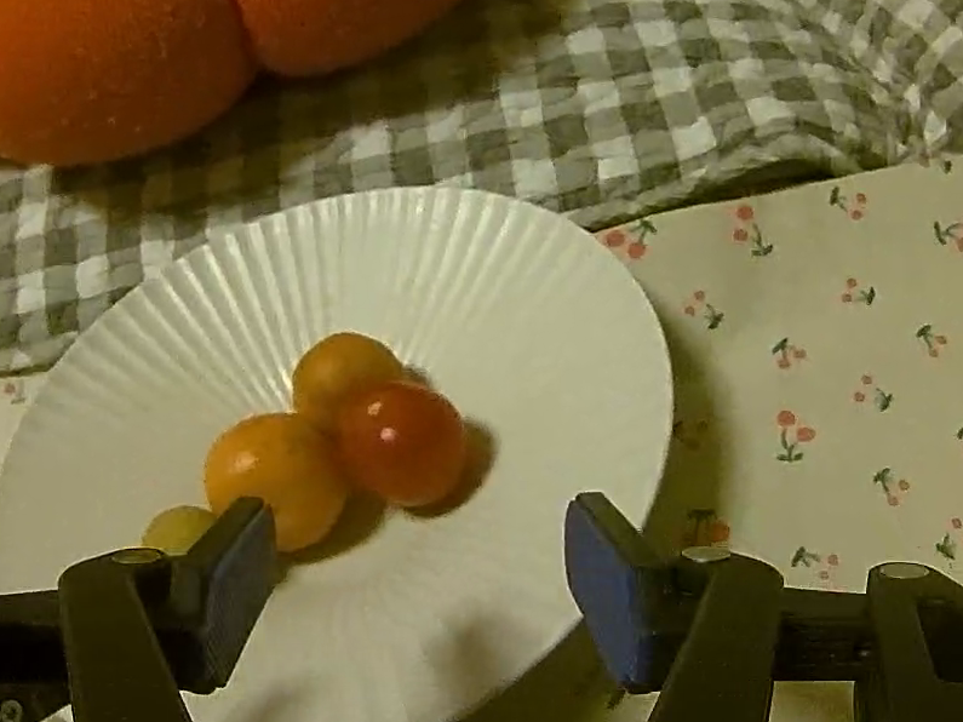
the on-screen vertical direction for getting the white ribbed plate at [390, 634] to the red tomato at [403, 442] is up
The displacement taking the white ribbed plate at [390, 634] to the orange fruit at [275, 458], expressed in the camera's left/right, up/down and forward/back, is 0.033 m to the left, 0.041 m up and 0.029 m forward.
